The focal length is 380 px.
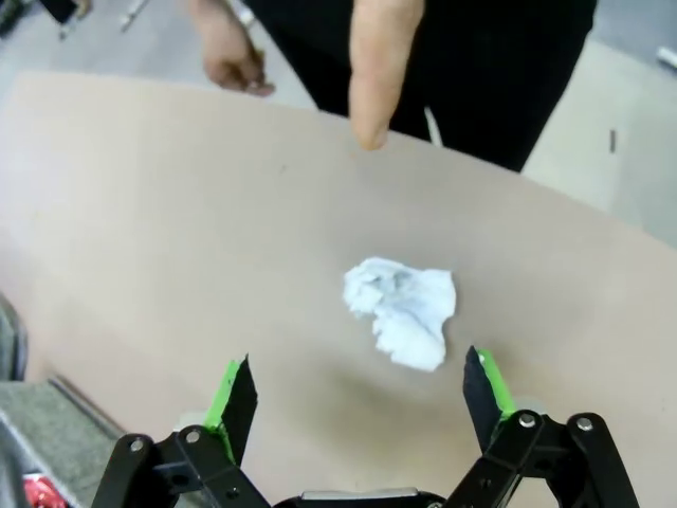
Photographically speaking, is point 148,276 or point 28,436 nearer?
point 28,436

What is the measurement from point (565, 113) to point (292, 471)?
130.5cm

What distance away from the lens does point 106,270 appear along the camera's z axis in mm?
282

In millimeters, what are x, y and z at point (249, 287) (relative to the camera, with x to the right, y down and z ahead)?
(-56, 17, 244)

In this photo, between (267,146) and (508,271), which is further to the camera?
(267,146)

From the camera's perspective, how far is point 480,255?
8.27 inches

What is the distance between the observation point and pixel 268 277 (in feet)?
0.792

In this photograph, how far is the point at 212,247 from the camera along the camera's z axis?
257 mm

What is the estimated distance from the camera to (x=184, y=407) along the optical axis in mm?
240

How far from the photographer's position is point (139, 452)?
8.4cm

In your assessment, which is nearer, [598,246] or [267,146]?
[598,246]

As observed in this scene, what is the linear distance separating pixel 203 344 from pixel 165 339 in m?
0.034

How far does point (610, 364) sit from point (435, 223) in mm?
135

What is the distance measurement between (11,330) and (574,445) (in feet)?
1.469

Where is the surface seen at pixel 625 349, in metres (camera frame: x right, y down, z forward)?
(0.167, 0.051, 0.176)

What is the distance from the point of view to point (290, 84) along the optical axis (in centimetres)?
134.0

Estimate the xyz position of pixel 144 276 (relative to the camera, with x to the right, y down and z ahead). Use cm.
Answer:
(-14.6, 1.2, 26.9)

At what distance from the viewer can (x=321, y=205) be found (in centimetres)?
24.1

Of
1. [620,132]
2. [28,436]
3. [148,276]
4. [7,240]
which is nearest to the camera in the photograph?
[28,436]

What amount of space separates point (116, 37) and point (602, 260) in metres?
2.507

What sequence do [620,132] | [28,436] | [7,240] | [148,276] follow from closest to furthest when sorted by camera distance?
[28,436]
[148,276]
[7,240]
[620,132]

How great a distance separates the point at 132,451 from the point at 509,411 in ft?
0.339

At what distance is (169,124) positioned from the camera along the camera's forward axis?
293mm
